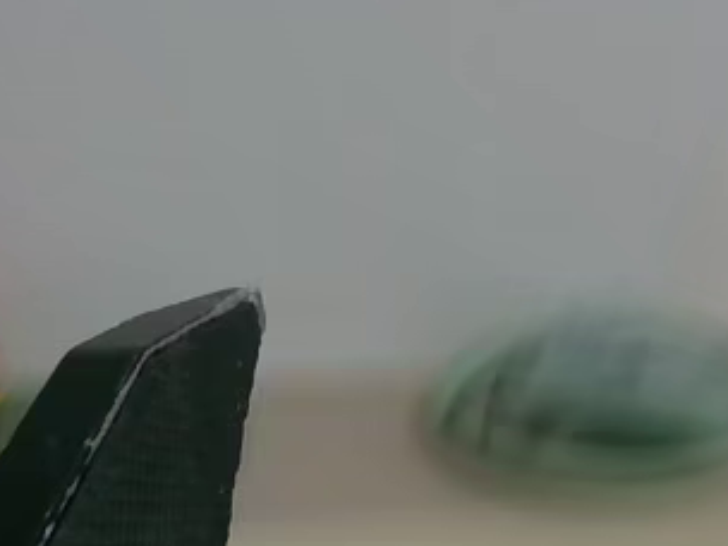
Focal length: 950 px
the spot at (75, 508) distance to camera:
6.6 centimetres
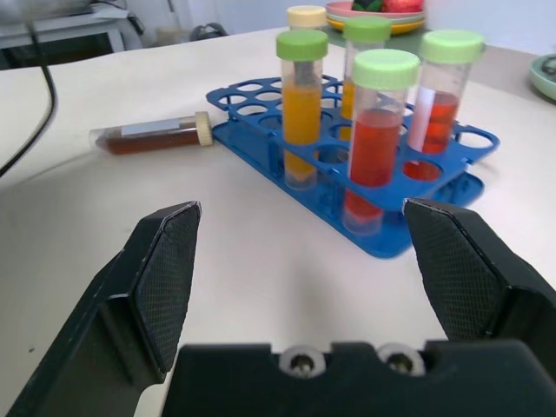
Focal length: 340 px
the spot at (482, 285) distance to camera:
6.6 centimetres
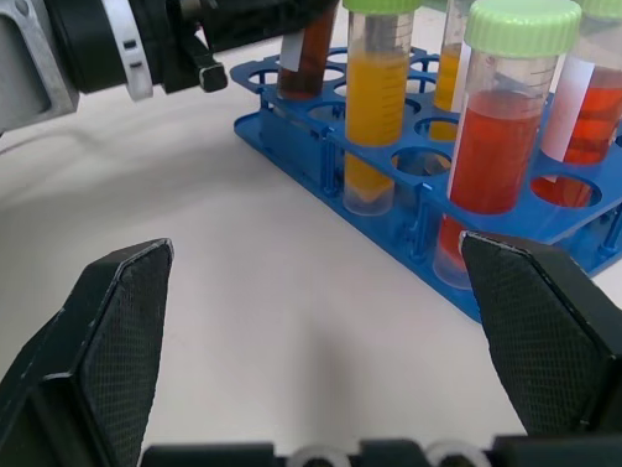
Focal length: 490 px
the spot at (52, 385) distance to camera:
5.8 centimetres
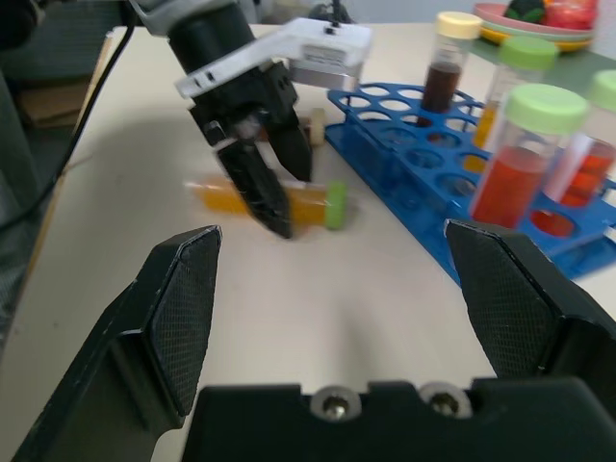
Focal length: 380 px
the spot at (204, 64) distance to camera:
21.2 centimetres
